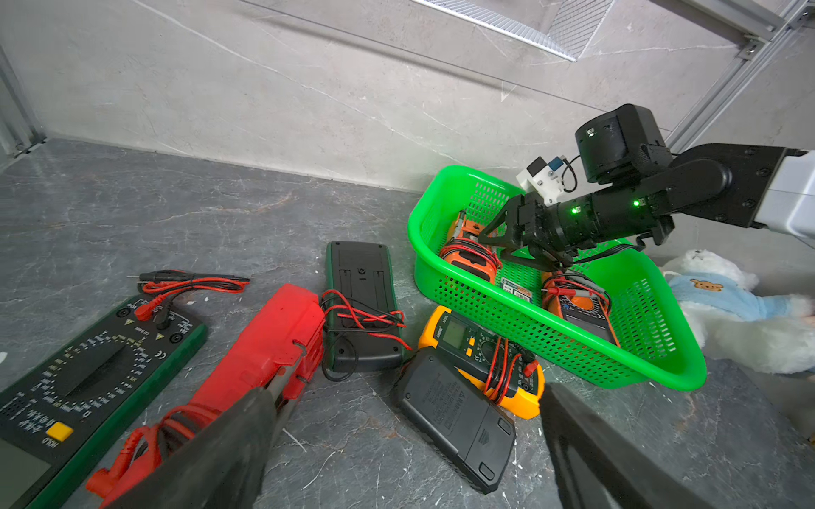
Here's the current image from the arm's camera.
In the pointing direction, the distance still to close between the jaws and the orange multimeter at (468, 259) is 11.0 inches.
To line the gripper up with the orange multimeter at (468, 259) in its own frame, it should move 3.3 inches right and 4.3 inches down.
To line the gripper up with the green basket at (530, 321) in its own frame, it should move 5.8 inches right and 5.6 inches down.
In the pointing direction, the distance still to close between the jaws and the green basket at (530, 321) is 7.9 inches.
